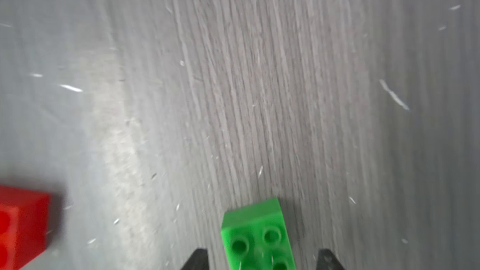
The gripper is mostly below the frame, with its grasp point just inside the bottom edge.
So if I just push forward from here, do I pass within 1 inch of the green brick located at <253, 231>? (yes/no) yes
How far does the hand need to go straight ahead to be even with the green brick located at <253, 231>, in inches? Something like 0.7 inches.
